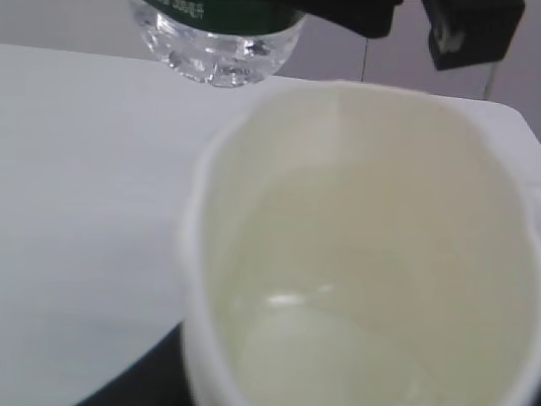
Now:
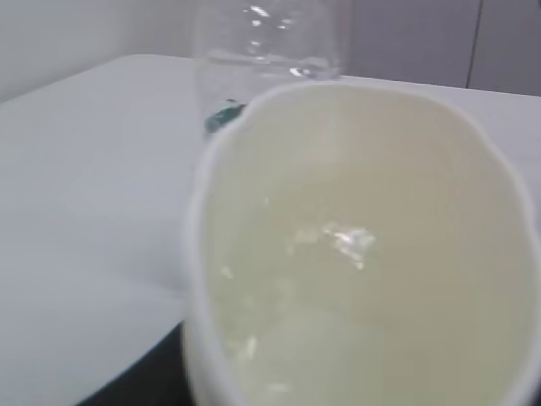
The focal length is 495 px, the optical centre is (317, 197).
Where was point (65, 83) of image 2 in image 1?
out of view
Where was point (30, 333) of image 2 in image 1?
out of view
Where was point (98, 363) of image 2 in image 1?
out of view
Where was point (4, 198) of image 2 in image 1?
out of view
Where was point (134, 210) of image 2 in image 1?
out of view
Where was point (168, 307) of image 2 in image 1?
out of view
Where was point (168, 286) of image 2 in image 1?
out of view
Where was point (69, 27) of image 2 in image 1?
out of view
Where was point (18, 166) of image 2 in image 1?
out of view
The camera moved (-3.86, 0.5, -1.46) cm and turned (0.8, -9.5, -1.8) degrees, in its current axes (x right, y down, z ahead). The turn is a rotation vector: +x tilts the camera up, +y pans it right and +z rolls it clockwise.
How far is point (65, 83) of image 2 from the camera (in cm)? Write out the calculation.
Match in image 1: out of view, so can't triangulate
Estimated depth ≈ 48.0 cm
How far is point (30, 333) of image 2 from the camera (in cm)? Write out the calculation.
Match in image 1: out of view, so can't triangulate
Estimated depth ≈ 20.3 cm
